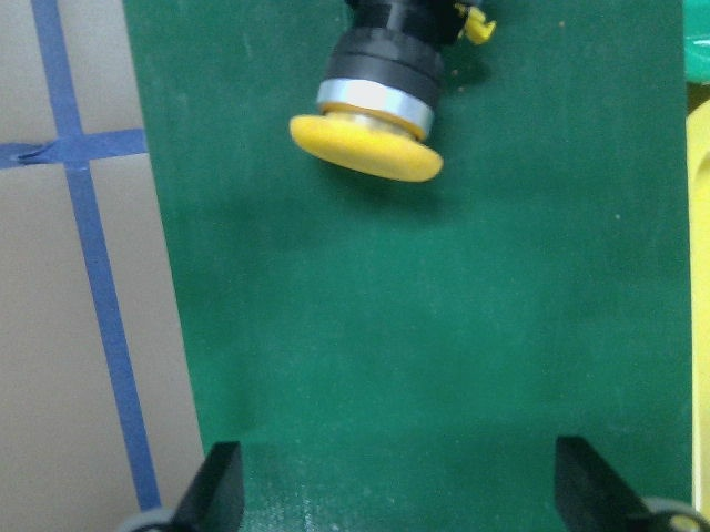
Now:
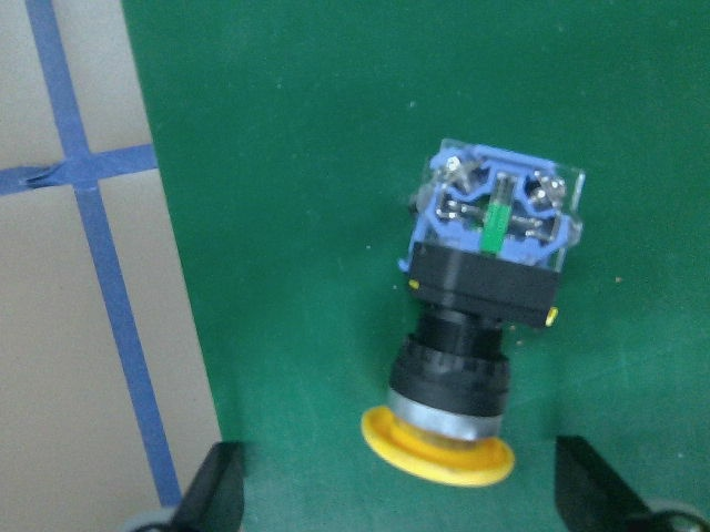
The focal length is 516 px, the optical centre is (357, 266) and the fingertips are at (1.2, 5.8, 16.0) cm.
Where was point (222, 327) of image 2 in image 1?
[202, 293]
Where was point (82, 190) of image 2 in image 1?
[73, 169]
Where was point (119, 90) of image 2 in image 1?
[115, 73]
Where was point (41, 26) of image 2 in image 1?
[42, 7]
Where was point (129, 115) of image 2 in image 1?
[122, 100]
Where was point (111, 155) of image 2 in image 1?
[103, 137]
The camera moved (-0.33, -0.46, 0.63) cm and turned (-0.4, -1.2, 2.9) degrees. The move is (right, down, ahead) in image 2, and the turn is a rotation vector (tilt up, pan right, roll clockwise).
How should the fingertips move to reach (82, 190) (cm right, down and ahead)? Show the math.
Match in image 1: (73, 169)
Lens distortion: small, but the shift is too small to rely on once the turn is undone
Depth ≈ 20.5 cm
Right of the camera = (x − centre x) × depth ÷ focal length = (82 − 357) × 20.5 ÷ 516 = -10.9 cm
Down from the camera = (y − centre y) × depth ÷ focal length = (190 − 266) × 20.5 ÷ 516 = -3.0 cm
From the fingertips = (right, down, depth) − fingertips = (-10.9, -3.0, 20.5) − (1.2, 5.8, 16.0) = (-12.1, -8.8, 4.5) cm
Would the fingertips close on that exact spot? no
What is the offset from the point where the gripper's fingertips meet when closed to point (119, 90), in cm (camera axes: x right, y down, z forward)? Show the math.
Match in image 1: (115, 73)
Lens distortion: small
With the camera's turn undone = (115, 73) rotated by (0.4, 1.2, -2.9) degrees = (118, 83)
Disparity in y = 83 − 90 = -7 px, too small to triangulate
Depth ≈ 20.0 cm
Right of the camera = (x − centre x) × depth ÷ focal length = (119 − 357) × 20.0 ÷ 516 = -9.2 cm
Down from the camera = (y − centre y) × depth ÷ focal length = (90 − 266) × 20.0 ÷ 516 = -6.8 cm
From the fingertips = (right, down, depth) − fingertips = (-9.2, -6.8, 20.0) − (1.2, 5.8, 16.0) = (-10.4, -12.6, 4.0) cm
Would the fingertips close on that exact spot? no
